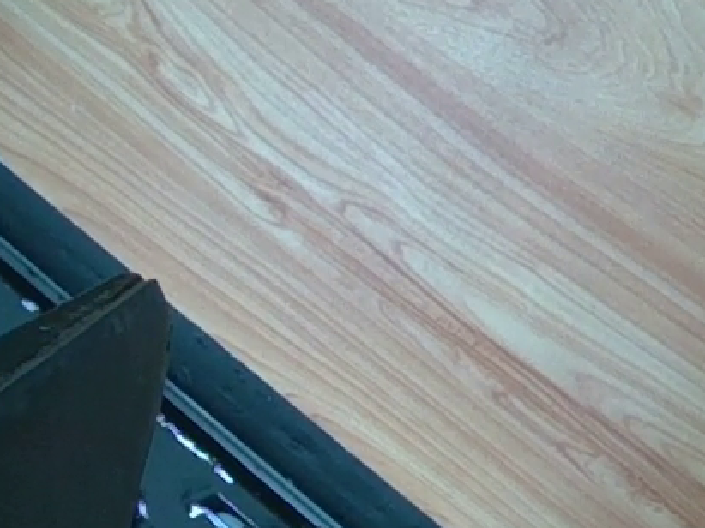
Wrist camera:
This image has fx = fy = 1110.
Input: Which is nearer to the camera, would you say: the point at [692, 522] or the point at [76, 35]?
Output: Looks like the point at [692, 522].
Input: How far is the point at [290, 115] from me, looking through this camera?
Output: It's roughly 39.4 cm from the lens.
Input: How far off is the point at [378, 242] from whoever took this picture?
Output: I'd estimate 38.8 cm.
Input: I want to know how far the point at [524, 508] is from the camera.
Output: Somewhere near 38.1 cm.
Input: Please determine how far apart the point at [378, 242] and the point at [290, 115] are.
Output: Close to 5.5 cm.
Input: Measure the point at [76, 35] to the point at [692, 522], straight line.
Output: Close to 28.4 cm.
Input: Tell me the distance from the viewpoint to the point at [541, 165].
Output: Close to 35.7 cm.
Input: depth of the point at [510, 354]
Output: Close to 37.3 cm.
